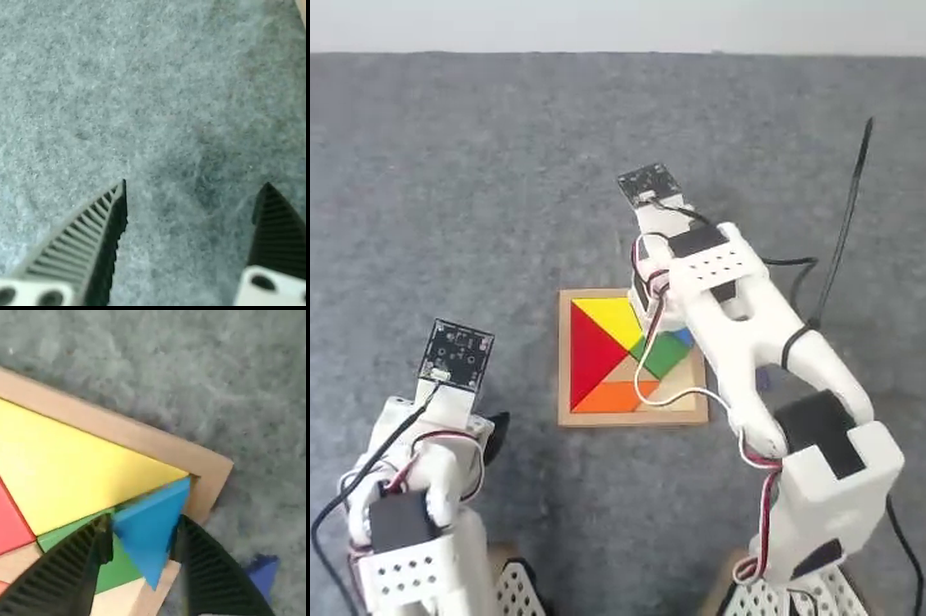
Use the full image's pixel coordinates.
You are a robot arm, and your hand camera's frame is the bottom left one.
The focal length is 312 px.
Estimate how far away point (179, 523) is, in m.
0.12
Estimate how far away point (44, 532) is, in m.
0.13
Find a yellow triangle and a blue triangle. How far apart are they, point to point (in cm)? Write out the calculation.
Yellow triangle: pixel (59, 468), depth ≈ 12.1 cm
Blue triangle: pixel (152, 520), depth ≈ 11.8 cm
Gap in the image plane ≈ 4.1 cm
Depth gap = 12.1 - 11.8 = 0.3 cm
Distance = √(gap in the image plane² + depth gap²) = √(4.1² + 0.3²) = 4.1 cm
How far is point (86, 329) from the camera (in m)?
0.12
